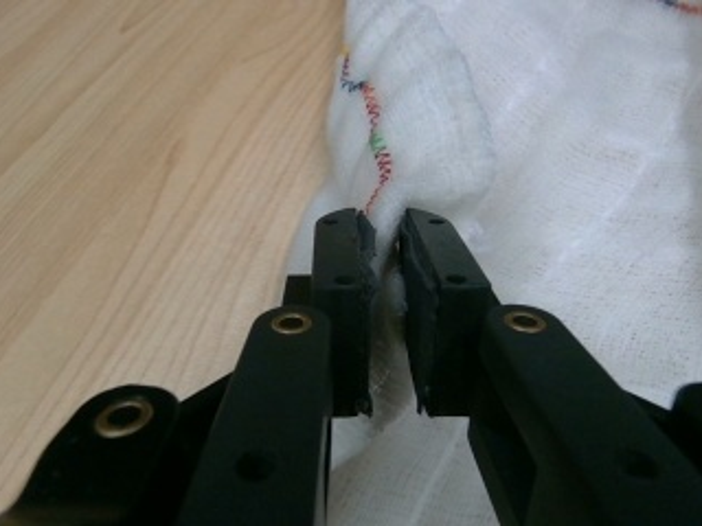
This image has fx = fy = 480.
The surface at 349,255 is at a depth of 8.8 cm.
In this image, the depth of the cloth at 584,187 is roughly 15.0 cm.
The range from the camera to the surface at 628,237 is 14.3 cm.
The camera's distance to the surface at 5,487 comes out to 12.9 cm.
